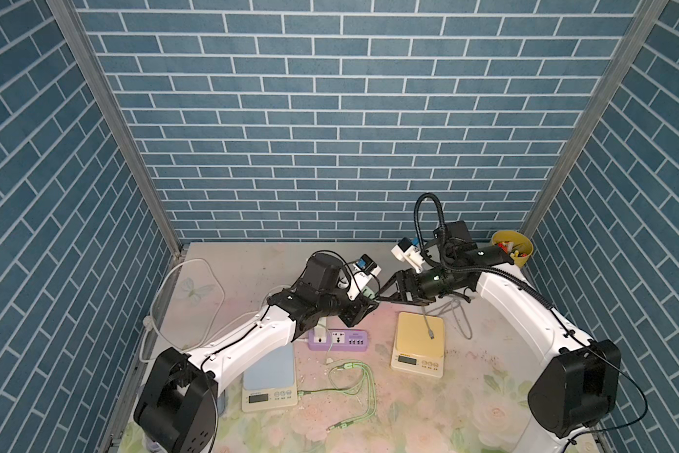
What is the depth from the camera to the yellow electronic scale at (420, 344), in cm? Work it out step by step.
Edge pixels: (395, 340), (444, 347)
Real size ≈ 13.2 cm
Size in the image = √((444 - 395)² + (347 - 340)²) = 49 px
Focal length ≈ 360 px
Depth = focal length × real size / size in the image = 360 × 13.2 / 49 = 97.0 cm
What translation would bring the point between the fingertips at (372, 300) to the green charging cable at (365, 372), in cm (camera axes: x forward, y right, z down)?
9.6, -0.8, 19.1
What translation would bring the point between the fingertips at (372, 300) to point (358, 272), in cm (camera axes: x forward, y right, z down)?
-11.1, -4.0, -6.4
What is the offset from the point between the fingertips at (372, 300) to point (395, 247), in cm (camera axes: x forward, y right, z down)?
-3.8, 4.8, -12.2
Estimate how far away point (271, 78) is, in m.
0.85
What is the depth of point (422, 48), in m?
0.80
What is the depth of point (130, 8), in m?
0.74
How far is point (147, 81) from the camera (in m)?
0.86
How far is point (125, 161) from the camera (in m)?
0.98
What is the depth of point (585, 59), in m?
0.83
